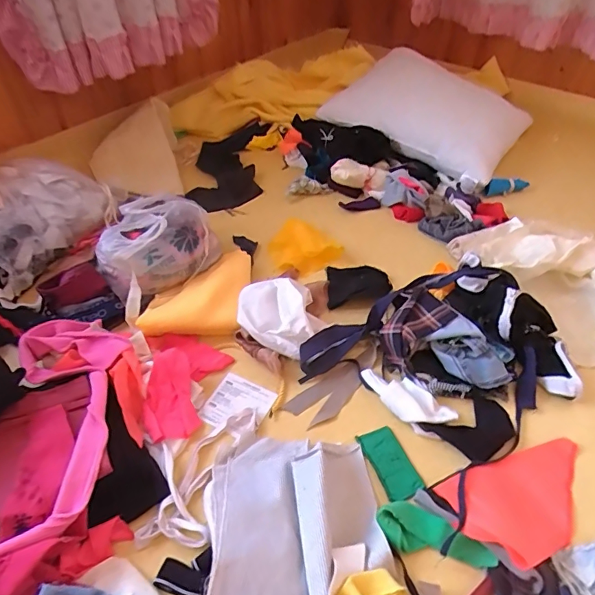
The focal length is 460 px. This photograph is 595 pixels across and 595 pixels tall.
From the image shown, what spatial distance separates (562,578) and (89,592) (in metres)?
0.54

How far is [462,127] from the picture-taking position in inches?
43.55

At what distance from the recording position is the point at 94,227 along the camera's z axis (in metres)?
1.10

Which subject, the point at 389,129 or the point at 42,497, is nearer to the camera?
the point at 42,497

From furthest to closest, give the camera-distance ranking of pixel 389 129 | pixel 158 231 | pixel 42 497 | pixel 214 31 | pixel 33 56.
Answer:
pixel 33 56 > pixel 214 31 > pixel 389 129 > pixel 158 231 > pixel 42 497

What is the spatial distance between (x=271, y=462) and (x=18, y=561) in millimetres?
303

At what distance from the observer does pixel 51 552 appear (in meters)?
0.52

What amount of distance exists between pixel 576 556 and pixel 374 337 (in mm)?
399

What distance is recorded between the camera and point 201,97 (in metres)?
1.75

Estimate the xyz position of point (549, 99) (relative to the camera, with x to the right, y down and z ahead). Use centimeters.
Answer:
(81.3, -63.6, 147.7)

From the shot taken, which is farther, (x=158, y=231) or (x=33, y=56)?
(x=33, y=56)

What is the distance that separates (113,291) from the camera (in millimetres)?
880

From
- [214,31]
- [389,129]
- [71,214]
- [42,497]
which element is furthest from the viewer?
[214,31]

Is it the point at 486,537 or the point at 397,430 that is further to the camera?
the point at 397,430

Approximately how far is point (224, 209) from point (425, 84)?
0.61 meters

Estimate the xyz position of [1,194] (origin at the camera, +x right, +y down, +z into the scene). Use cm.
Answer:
(-68.1, -23.8, 105.6)

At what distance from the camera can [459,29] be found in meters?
1.54

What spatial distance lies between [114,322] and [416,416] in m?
0.54

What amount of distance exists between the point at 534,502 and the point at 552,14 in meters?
1.25

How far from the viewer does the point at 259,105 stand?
148.2 cm

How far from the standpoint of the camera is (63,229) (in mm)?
1038

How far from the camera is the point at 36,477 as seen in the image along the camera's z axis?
54.5 centimetres

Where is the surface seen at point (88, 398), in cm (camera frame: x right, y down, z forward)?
(-29.3, 14.1, 64.3)
